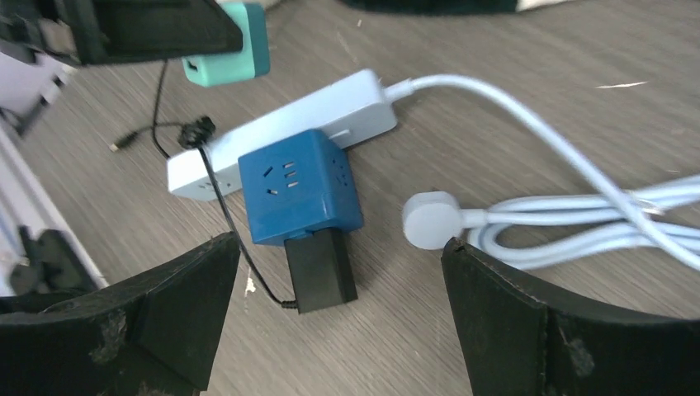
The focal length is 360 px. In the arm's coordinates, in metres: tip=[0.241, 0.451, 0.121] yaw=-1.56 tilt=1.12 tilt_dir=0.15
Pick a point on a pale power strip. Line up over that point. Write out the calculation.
Pale power strip: at (348, 110)
Spot straight below the gripper: (384, 261)
Gap right in the image ~ -0.010 m
Gap up in the image ~ 0.090 m
Image right, in the arm's axes = (cos(yaw), sin(yaw)) = (cos(-1.56), sin(-1.56)) = (0.011, -1.000)
Image up, in the arm's axes = (-sin(yaw), cos(yaw)) = (1.000, 0.011)
Move = gap right * image right + gap up * image up = -0.010 * (0.011, -1.000) + 0.090 * (1.000, 0.011) = (0.090, 0.011) m
Target = tip + move = (0.241, 0.451) + (0.090, 0.011) = (0.331, 0.462) m
Distance to move = sqrt(0.090**2 + 0.011**2) = 0.091 m
Already lined up (within 0.02 m)? 0.091 >= 0.02, so no
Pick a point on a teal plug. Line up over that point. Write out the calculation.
Teal plug: at (219, 69)
Spot straight below the gripper: (384, 261)
Gap right in the image ~ -0.070 m
Gap up in the image ~ 0.099 m
Image right, in the arm's axes = (cos(yaw), sin(yaw)) = (cos(-1.56), sin(-1.56)) = (0.011, -1.000)
Image up, in the arm's axes = (-sin(yaw), cos(yaw)) = (1.000, 0.011)
Move = gap right * image right + gap up * image up = -0.070 * (0.011, -1.000) + 0.099 * (1.000, 0.011) = (0.098, 0.071) m
Target = tip + move = (0.241, 0.451) + (0.098, 0.071) = (0.339, 0.522) m
Distance to move = sqrt(0.098**2 + 0.071**2) = 0.121 m
Already lined up (within 0.02 m)? 0.121 >= 0.02, so no
